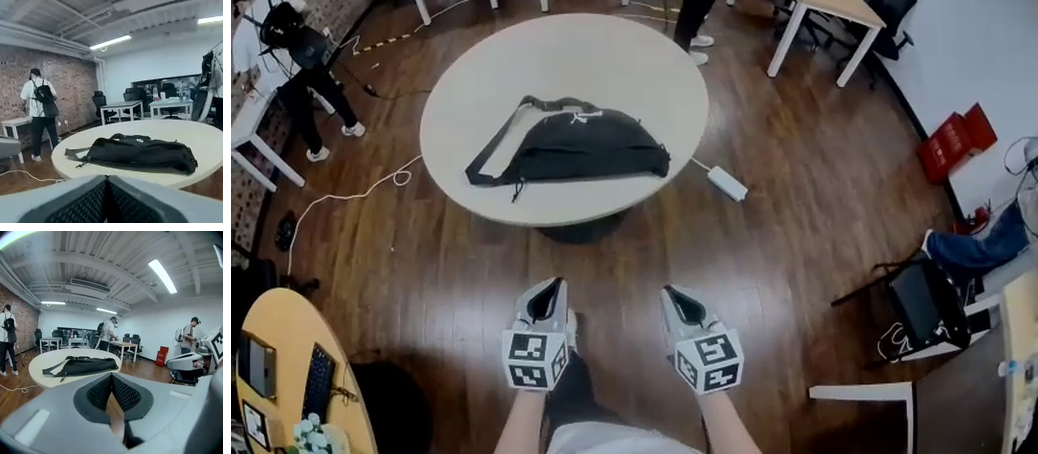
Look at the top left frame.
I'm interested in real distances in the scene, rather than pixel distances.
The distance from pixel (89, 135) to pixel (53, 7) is 2.85 m.
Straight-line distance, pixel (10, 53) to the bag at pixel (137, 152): 3.39 m.
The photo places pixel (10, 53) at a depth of 2.61 m.
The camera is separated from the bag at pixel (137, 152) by 0.50 m.
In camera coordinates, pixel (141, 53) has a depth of 4.66 m.
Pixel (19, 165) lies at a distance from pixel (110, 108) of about 2.18 m.
